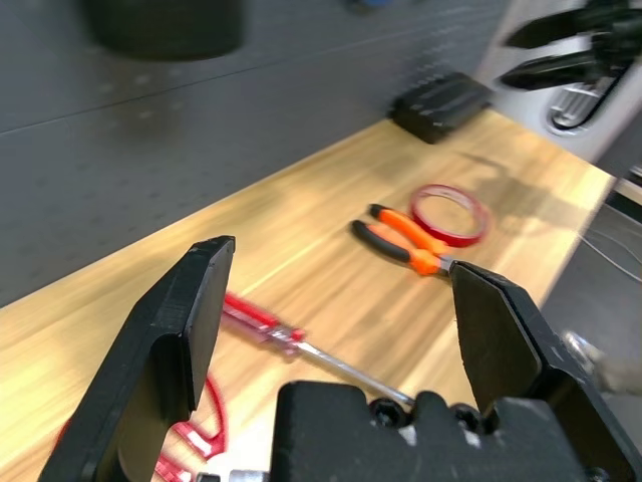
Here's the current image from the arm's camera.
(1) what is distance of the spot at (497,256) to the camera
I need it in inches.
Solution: About 15.7in
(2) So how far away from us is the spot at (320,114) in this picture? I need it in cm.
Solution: About 42.9cm
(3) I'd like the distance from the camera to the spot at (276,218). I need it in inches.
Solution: About 15.9in
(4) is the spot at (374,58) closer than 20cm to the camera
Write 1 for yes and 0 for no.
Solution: 0
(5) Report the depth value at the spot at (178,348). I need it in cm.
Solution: About 8.1cm
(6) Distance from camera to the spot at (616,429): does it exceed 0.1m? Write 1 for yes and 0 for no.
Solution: 0
